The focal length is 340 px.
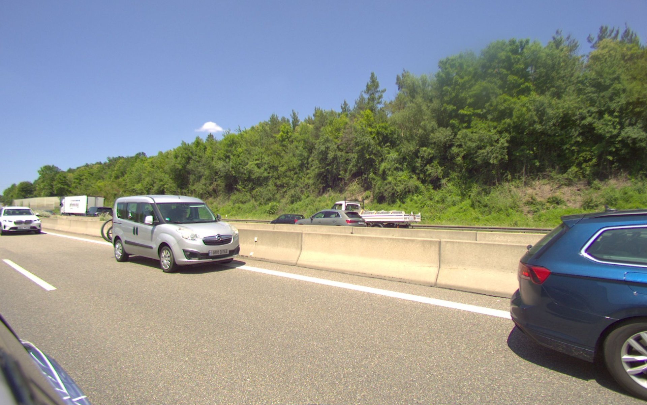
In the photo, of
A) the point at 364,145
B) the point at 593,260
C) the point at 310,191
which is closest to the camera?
the point at 593,260

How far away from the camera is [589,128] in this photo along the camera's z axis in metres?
28.3

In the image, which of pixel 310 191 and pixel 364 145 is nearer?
pixel 364 145

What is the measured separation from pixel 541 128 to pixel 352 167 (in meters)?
21.1

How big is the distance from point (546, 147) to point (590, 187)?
5.87 m

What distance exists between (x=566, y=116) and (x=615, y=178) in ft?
20.8

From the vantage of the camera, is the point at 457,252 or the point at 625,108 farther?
the point at 625,108

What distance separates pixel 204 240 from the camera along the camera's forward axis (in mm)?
7672

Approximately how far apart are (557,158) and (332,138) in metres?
25.4

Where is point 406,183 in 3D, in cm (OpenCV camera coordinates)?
(958, -193, 3653)

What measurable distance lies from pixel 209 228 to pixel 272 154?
4649 centimetres

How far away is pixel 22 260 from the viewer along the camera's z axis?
10013 mm

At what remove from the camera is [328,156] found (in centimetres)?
4470

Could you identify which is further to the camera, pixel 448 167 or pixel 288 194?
pixel 288 194

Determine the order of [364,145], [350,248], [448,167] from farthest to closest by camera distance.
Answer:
[364,145] → [448,167] → [350,248]

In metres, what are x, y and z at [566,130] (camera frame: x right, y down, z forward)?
(21.84, -6.09, 29.53)

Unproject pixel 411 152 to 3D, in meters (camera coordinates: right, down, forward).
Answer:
(10.45, -5.33, 37.90)

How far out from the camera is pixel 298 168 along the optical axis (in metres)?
51.2

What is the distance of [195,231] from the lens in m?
7.69

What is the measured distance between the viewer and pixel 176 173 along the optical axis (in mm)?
72545

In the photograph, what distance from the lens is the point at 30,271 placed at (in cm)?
821

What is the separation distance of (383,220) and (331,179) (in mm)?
30695

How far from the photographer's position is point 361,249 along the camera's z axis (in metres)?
7.24
